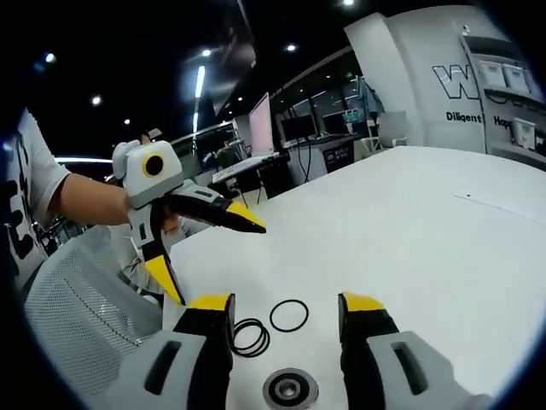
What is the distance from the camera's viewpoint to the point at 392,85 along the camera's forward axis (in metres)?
1.532

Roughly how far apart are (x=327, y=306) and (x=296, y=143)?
2661mm

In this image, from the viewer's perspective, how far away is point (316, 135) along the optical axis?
2737 millimetres

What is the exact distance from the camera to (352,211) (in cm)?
34.2

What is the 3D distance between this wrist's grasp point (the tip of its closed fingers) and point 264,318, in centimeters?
8.2

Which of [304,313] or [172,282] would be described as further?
[304,313]

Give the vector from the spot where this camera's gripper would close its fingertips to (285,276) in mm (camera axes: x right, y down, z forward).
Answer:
(2, 29, 108)

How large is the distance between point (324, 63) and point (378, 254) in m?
4.136

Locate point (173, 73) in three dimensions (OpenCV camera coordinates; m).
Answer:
(-1.901, -2.393, 2.070)

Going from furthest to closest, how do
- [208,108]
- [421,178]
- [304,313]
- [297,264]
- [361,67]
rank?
1. [208,108]
2. [361,67]
3. [421,178]
4. [297,264]
5. [304,313]

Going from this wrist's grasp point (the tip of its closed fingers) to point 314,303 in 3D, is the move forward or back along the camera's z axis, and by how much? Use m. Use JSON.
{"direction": "forward", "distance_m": 0.052}

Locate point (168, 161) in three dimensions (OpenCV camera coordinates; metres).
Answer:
(-0.130, -0.055, 0.174)

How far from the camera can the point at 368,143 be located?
6.635 ft

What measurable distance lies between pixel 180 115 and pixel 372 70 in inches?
171.21

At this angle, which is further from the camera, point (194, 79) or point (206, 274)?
point (194, 79)

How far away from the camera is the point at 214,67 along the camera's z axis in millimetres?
620

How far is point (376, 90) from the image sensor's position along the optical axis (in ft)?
5.812

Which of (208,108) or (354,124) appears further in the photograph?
(208,108)

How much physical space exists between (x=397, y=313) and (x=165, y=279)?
22.4 cm

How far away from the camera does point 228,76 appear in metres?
0.547

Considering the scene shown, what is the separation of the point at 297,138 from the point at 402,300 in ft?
8.865

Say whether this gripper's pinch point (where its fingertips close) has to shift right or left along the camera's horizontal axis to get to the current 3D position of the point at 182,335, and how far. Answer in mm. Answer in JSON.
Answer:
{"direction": "left", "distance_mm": 46}

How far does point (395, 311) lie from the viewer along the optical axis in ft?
0.428

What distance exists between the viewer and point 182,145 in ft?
14.378

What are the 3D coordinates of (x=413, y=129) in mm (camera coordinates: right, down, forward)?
(1598, -969, 1592)

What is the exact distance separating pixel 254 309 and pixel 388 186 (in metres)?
0.409

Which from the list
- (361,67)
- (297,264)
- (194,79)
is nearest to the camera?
(297,264)
